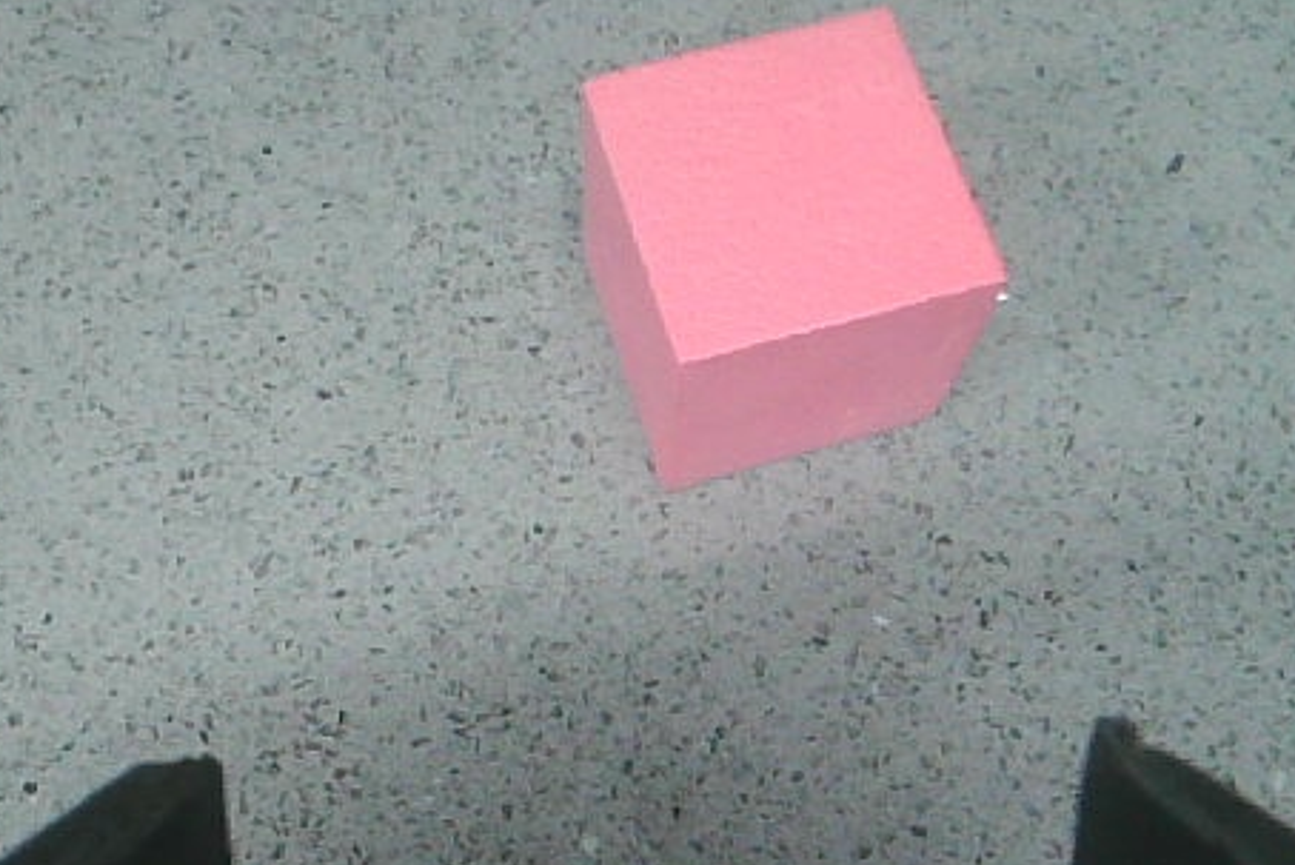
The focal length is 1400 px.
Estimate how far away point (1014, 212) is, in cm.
30.9
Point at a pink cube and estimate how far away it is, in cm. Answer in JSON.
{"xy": [797, 269], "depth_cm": 23.8}
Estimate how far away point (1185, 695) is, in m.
0.273
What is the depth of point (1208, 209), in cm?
31.0
